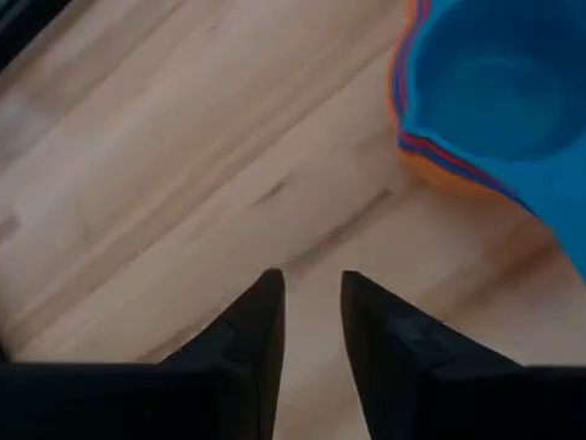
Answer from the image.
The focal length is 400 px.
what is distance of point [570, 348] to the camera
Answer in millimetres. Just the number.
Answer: 184
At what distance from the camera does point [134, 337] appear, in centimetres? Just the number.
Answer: 23.6
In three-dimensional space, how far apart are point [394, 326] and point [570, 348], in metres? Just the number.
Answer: 0.161
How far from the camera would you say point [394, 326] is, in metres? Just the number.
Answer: 0.073
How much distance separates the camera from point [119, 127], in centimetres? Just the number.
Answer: 25.4
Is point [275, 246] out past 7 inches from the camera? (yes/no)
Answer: yes
